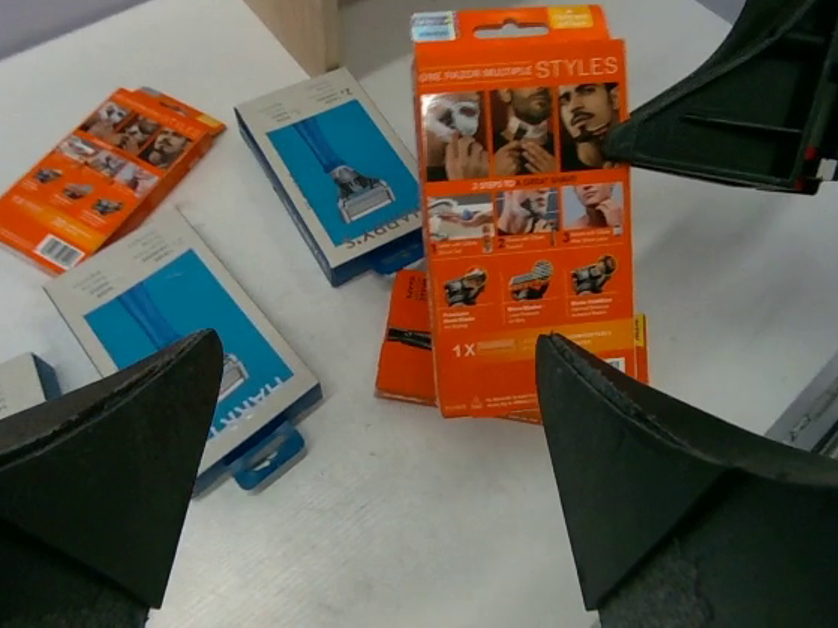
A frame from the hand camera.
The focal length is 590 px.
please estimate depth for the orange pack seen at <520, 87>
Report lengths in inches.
10.7 inches or so.
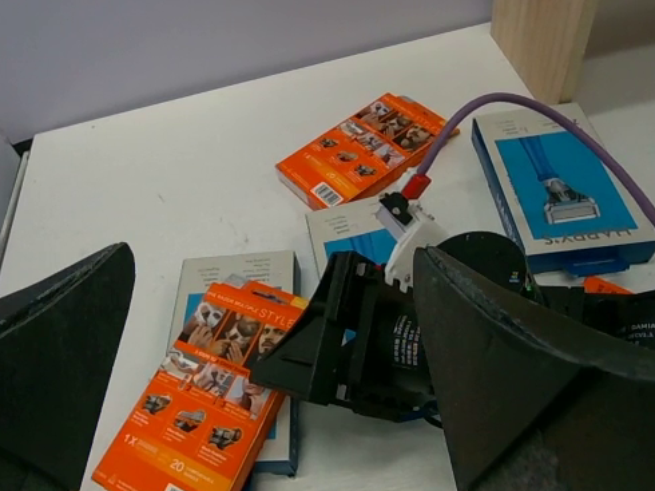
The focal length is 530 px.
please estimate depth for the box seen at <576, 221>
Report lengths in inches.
18.5 inches or so.
